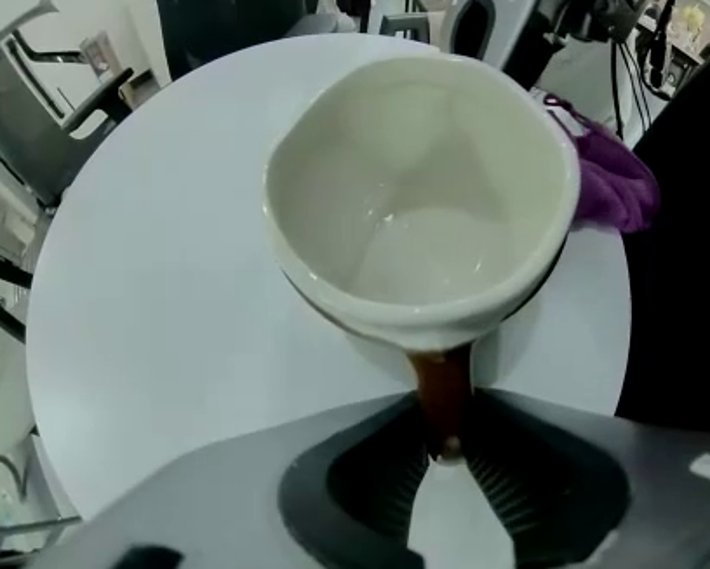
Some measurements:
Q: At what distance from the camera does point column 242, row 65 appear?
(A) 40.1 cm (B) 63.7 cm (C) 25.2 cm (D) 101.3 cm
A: C
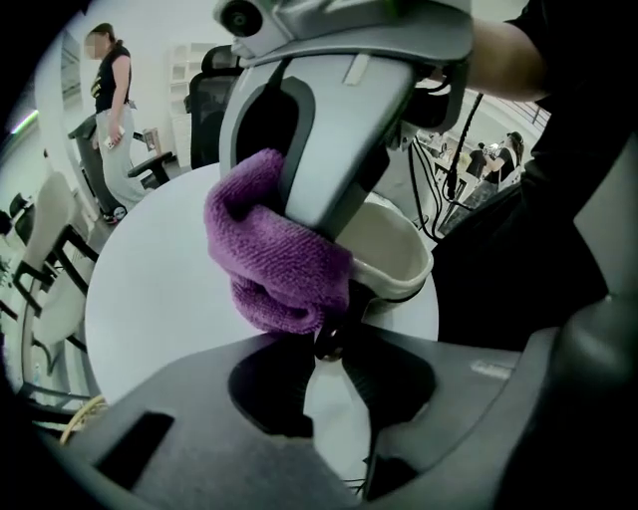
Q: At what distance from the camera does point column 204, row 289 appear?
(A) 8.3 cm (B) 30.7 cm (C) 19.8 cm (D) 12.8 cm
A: D
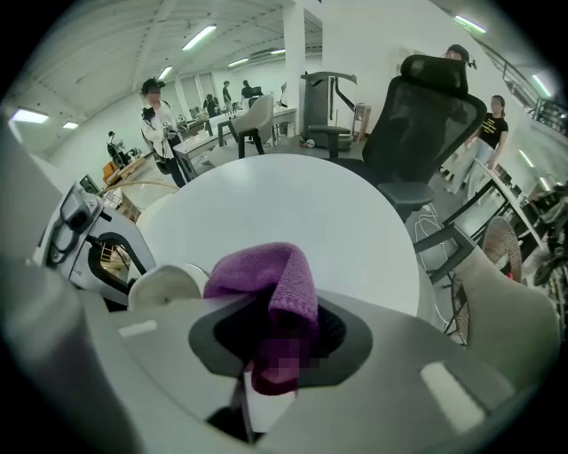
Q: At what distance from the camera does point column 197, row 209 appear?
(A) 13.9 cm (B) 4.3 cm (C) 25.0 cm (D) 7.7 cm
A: C
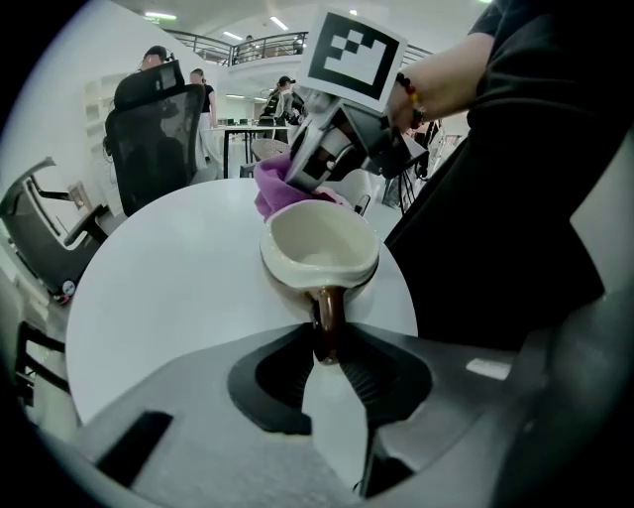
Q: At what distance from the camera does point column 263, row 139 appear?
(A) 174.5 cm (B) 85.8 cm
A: B
